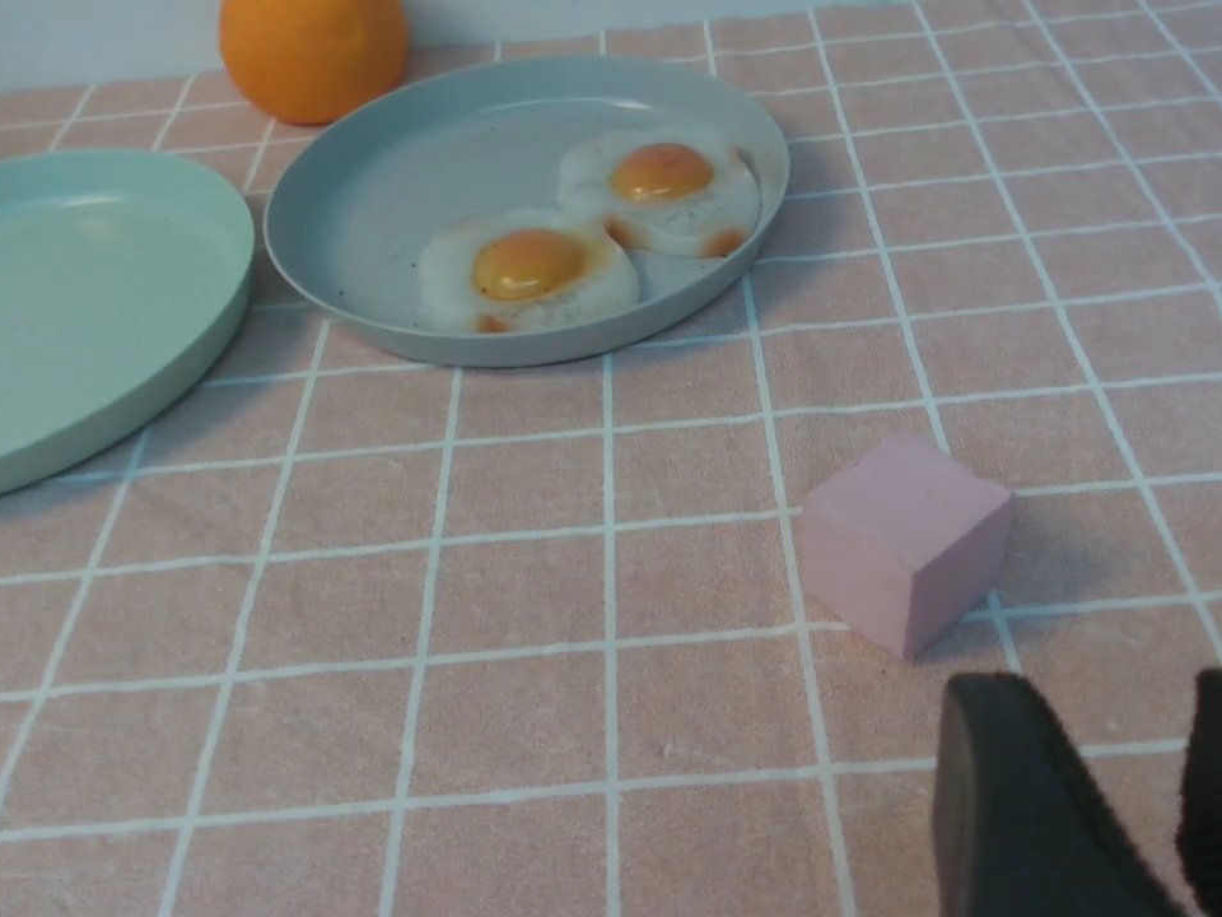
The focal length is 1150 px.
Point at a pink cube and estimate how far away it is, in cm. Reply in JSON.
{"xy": [903, 543], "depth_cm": 25.2}
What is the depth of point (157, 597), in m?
0.309
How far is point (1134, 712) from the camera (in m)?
0.256
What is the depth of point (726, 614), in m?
0.287
